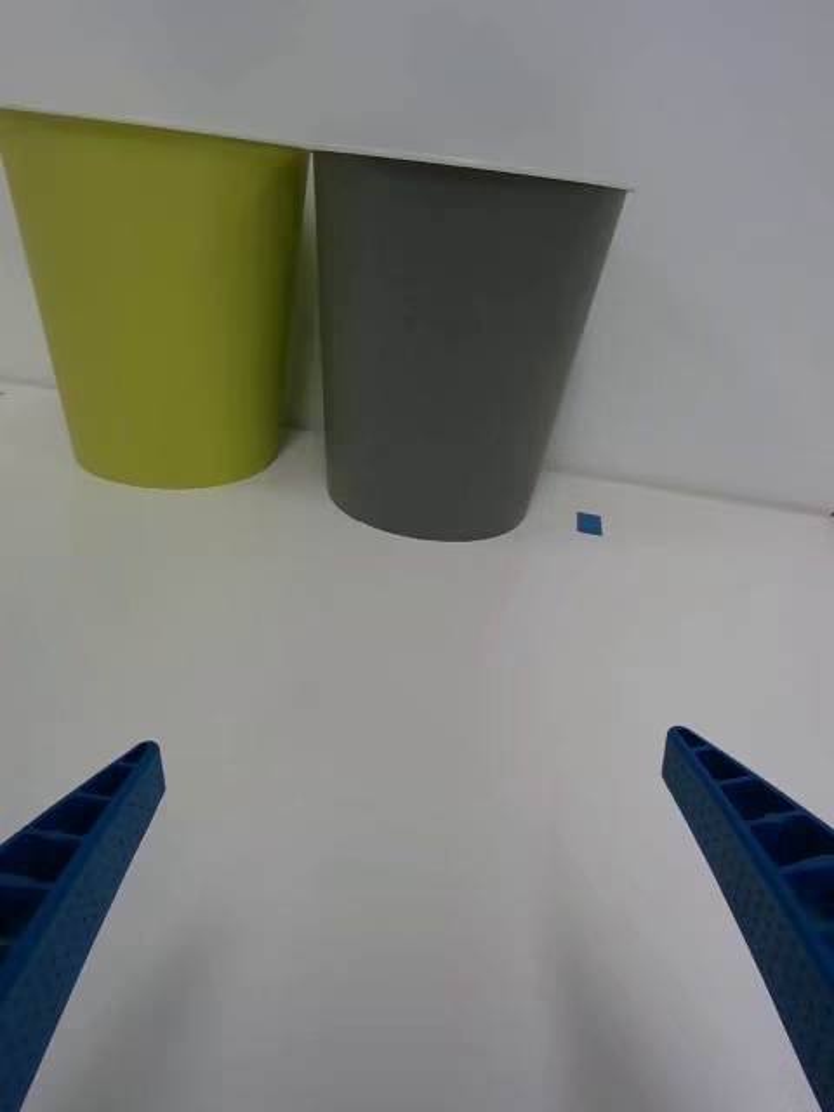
will need to grip the gray bin at (450,348), how wide is it
roughly 16.4 cm

In three-dimensional space, how far apart are the gray bin at (450,348) and the light green bin at (172,296)?
roughly 18.7 cm

